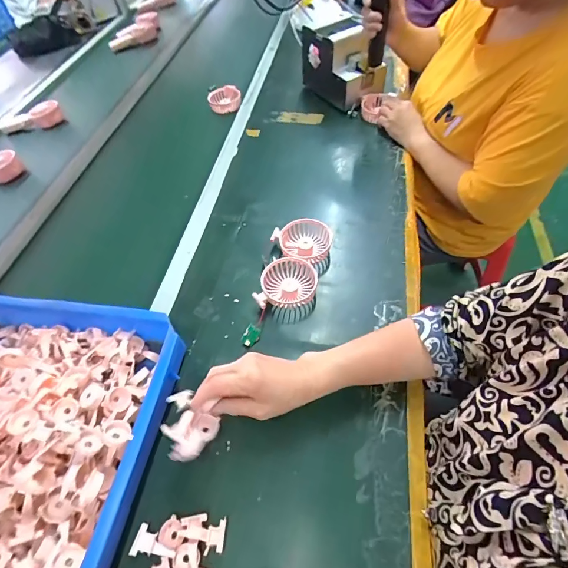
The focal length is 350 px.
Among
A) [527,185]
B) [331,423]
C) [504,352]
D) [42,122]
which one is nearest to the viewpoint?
[504,352]

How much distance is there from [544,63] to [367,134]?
367mm

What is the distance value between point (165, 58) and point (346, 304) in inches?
52.45

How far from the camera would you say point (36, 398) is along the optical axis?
15.63 inches

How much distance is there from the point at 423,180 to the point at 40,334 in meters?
0.773

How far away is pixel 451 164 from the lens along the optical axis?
70.3 centimetres

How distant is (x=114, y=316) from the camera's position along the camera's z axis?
0.499 metres

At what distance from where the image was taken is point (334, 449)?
0.439 m

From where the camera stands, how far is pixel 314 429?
452 millimetres

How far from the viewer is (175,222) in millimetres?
2227

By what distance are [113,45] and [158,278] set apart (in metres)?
1.513

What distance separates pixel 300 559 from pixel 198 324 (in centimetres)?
33.2

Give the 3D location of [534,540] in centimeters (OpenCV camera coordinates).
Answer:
(16.8, 17.1, 23.1)

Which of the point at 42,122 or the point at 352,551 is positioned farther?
the point at 42,122

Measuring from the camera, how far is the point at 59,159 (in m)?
1.123

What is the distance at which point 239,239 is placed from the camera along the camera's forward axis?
670 mm

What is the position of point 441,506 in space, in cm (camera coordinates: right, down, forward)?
(16.5, 23.3, 36.3)

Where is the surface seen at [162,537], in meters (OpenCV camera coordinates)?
(-0.139, 0.290, 0.396)

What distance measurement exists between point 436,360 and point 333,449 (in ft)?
0.559

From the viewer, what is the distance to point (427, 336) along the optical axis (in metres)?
0.416

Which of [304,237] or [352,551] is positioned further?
[304,237]

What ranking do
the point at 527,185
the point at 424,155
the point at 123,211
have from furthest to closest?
the point at 123,211 > the point at 424,155 > the point at 527,185

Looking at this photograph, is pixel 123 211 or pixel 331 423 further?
pixel 123 211
